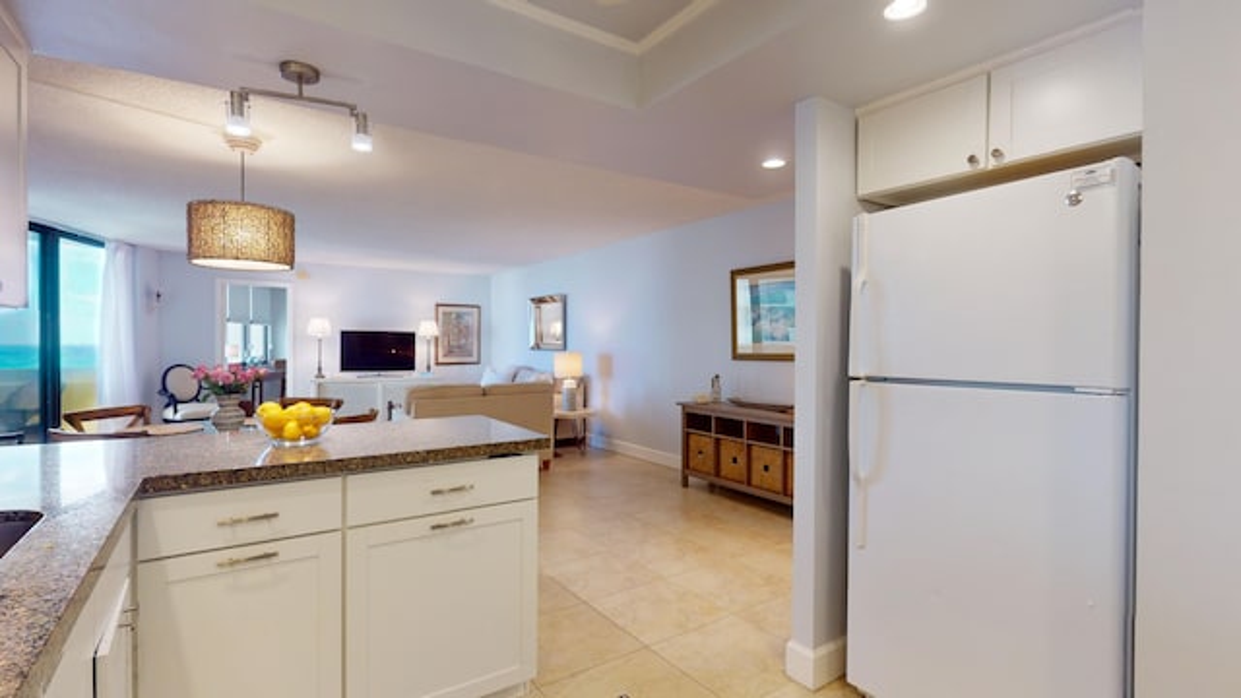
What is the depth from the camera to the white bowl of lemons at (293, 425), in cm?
184.5
